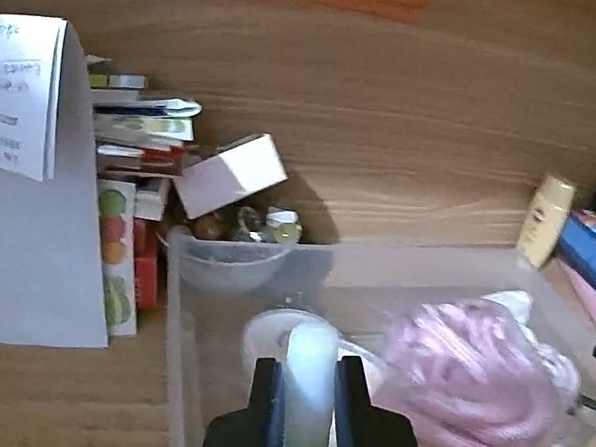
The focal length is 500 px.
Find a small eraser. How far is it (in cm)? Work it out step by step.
Location: (246, 167)
Edge pixels: (179, 196), (277, 153)
Size in pixels = sqrt((277 - 179)^2 + (196 - 153)^2) = 107 px
Actual size: about 7.2 cm
Distance from the camera = focal length * actual size / size in pixels = 500 * 7.2 / 107 = 33.6 cm
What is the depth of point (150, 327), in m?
0.328
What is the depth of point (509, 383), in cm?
19.2
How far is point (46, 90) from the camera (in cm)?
17.1
